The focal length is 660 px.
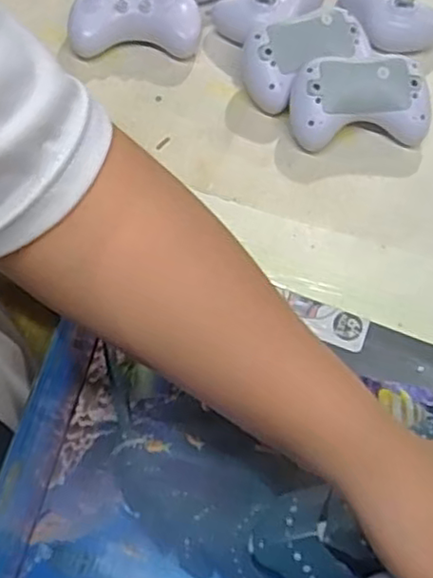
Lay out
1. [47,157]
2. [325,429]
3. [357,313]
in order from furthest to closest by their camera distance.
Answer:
[357,313], [325,429], [47,157]

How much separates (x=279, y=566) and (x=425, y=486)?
0.288 feet

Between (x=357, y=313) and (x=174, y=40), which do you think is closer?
(x=357, y=313)

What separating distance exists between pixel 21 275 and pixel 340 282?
0.844 feet

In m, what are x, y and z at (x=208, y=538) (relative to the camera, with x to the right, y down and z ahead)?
(-0.003, 0.121, 0.335)

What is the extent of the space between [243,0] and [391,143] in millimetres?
185

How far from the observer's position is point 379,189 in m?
0.512

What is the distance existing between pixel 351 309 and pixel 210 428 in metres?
0.134

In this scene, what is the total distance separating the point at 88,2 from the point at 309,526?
1.471 ft

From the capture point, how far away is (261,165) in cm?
51.8

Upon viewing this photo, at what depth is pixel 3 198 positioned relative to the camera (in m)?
0.242

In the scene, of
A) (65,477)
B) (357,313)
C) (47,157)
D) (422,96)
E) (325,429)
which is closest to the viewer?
(47,157)

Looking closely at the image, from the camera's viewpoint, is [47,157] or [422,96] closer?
[47,157]

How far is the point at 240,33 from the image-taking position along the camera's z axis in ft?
1.885

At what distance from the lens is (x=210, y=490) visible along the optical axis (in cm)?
37.1

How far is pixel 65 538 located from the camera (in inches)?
14.19

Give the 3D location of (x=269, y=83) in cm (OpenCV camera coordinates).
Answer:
(4.3, -16.9, 52.1)

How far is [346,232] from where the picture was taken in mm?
488

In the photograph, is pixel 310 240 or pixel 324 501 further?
pixel 310 240

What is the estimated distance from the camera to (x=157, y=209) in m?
0.262

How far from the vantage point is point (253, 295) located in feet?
0.889

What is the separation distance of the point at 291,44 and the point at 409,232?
0.631ft

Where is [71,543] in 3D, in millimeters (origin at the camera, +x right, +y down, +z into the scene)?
(-74, 130, 360)
